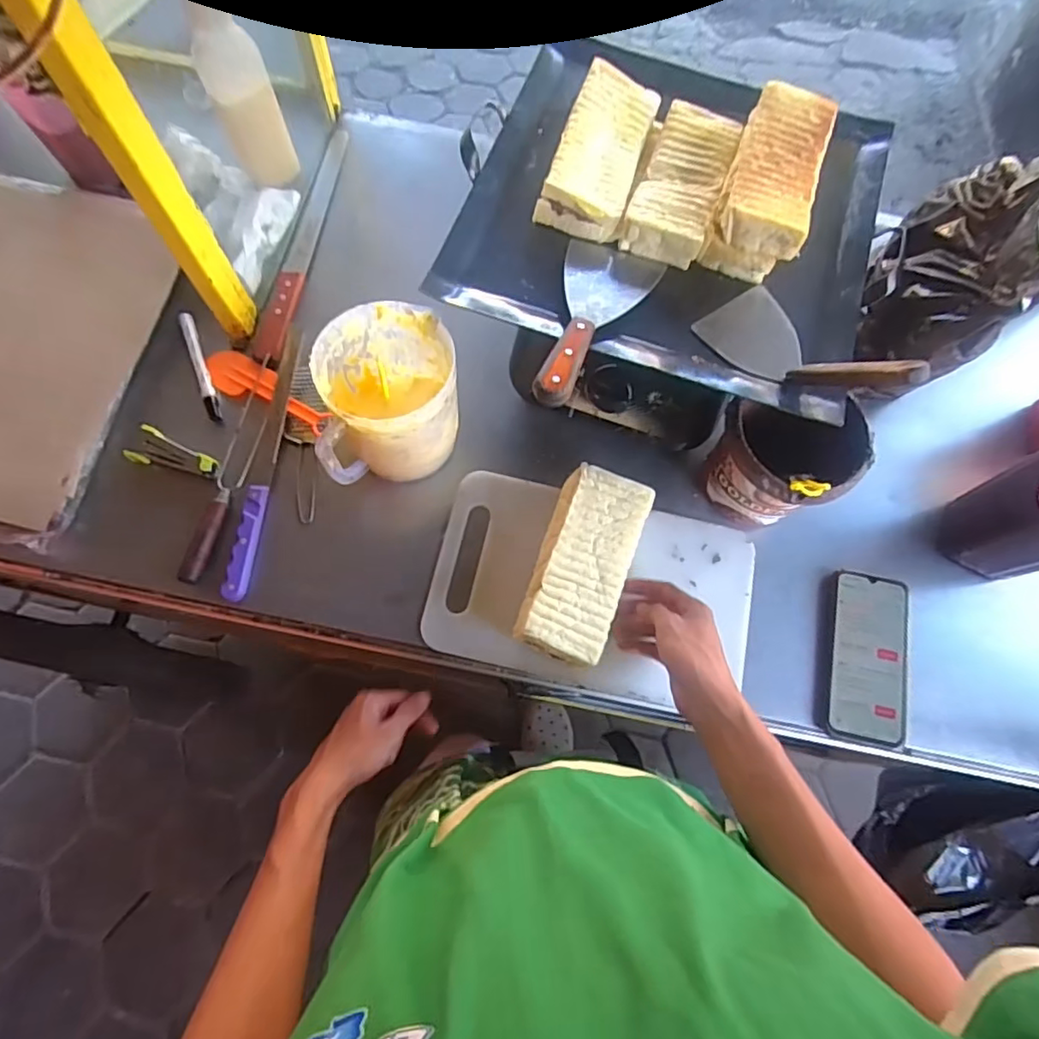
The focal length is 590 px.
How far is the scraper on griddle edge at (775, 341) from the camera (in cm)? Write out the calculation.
Edge pixels: (732, 299), (916, 385)
Actual size across the view ≈ 17.6 cm
Size in pixels = √((916 - 732)² + (385 - 299)²) = 203 px
Depth = focal length · actual size / size in pixels = 590 · 17.6 / 203 = 51.2 cm
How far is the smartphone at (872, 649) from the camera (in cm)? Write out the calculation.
Edge pixels: (873, 577), (865, 742)
Actual size across the view ≈ 16.7 cm
Size in pixels = √((873 - 865)² + (742 - 577)²) = 165 px
Depth = focal length · actual size / size in pixels = 590 · 16.7 / 165 = 59.7 cm
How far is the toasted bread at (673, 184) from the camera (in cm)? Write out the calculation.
Edge pixels: (708, 110), (654, 261)
Actual size across the view ≈ 16.1 cm
Size in pixels = √((708 - 654)² + (261 - 110)²) = 160 px
Depth = focal length · actual size / size in pixels = 590 · 16.1 / 160 = 59.4 cm
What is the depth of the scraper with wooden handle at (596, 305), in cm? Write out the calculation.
Edge pixels: (606, 246), (555, 408)
Actual size across the view ≈ 15.5 cm
Size in pixels = √((606 - 555)² + (408 - 246)²) = 170 px
Depth = focal length · actual size / size in pixels = 590 · 15.5 / 170 = 53.8 cm
